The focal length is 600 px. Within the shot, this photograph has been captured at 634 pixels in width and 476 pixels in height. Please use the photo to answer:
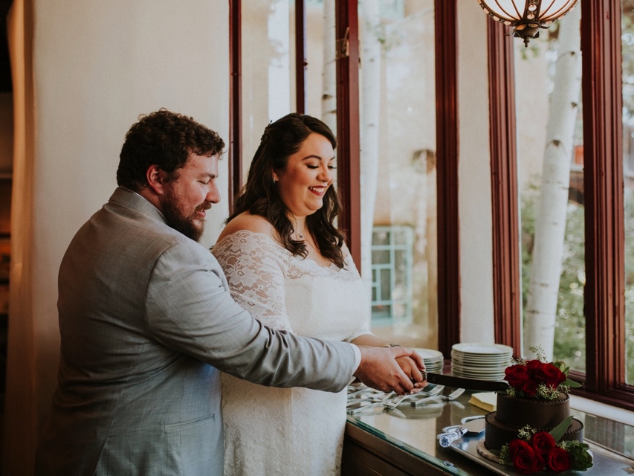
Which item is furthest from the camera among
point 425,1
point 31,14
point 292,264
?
point 425,1

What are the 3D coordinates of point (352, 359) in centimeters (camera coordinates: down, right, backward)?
(32, 9, -157)

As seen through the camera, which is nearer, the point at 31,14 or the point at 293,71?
the point at 31,14

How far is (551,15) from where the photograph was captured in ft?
5.89

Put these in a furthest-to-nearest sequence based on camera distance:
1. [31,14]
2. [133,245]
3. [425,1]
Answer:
1. [425,1]
2. [31,14]
3. [133,245]

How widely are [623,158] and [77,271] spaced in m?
1.72

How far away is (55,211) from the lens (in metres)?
2.39

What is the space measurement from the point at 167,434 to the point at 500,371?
1251mm

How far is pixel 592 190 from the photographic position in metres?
2.01

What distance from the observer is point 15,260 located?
8.99 ft

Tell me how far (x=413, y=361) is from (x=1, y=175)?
665 cm

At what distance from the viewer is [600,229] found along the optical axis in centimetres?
199

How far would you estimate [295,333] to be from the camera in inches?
69.6

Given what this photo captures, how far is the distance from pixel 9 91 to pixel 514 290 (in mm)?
6129

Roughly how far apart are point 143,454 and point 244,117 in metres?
2.06

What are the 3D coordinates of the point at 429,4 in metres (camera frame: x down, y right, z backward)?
(-1.17, 0.56, -3.03)

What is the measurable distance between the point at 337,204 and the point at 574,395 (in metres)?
1.05

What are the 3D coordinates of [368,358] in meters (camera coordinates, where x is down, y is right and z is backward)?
(0.33, 0.14, -1.66)

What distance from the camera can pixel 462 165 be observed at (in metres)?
2.61

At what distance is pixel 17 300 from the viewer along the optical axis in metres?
2.69

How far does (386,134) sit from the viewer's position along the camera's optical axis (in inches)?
136

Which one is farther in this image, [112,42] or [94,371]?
[112,42]

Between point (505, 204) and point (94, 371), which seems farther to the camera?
point (505, 204)
